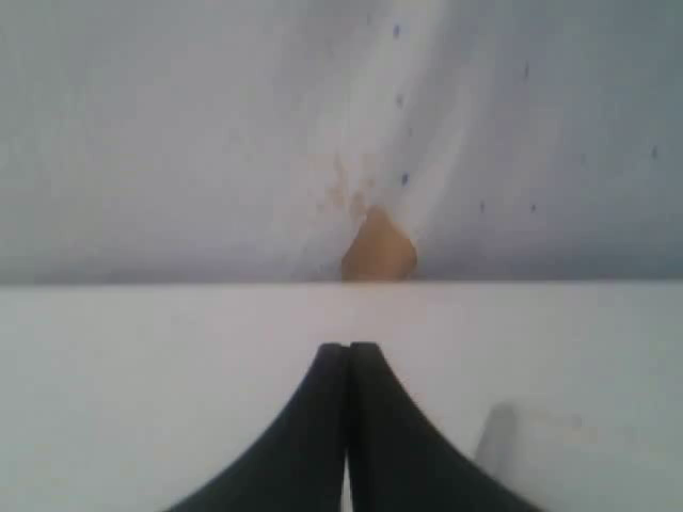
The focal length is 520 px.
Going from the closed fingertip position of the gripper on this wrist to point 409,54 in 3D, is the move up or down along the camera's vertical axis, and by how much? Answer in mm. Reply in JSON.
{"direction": "up", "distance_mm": 258}

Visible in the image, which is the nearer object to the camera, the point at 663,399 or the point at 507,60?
the point at 663,399

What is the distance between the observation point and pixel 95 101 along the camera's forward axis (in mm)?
703

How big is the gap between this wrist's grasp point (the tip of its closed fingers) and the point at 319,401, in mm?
32

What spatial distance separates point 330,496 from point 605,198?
753 mm

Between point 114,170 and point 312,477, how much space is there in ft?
2.436

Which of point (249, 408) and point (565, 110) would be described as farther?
point (565, 110)

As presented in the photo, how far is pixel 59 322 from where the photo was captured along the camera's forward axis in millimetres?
656

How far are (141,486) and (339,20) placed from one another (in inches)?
21.61

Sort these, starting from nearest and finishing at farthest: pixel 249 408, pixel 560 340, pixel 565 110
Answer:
pixel 249 408, pixel 560 340, pixel 565 110

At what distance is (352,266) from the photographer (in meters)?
0.768

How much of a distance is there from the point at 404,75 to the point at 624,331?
403 mm

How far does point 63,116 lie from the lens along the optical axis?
710mm

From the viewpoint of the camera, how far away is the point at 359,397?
0.301ft

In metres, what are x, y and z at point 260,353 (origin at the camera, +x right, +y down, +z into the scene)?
(-0.086, 0.133, 0.578)

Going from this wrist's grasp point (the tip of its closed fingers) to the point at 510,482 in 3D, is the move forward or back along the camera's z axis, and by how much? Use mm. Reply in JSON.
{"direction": "forward", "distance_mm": 283}

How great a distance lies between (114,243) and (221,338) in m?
0.272

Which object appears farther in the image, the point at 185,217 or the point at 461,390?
the point at 185,217

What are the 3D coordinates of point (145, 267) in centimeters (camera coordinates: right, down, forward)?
(-28.7, 5.2, 78.2)

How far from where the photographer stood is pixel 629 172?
2.314 ft

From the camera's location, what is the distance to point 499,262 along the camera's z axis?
75.8 cm

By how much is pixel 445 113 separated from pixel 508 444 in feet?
1.371

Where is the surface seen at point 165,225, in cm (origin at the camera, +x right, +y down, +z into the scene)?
(-25.0, -1.0, 75.8)

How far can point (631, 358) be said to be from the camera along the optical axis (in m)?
0.550

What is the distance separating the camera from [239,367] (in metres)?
0.553

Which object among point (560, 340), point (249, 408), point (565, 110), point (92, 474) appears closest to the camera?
point (92, 474)

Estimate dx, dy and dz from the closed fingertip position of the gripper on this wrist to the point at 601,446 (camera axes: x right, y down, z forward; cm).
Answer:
(21.3, 14.4, 31.6)
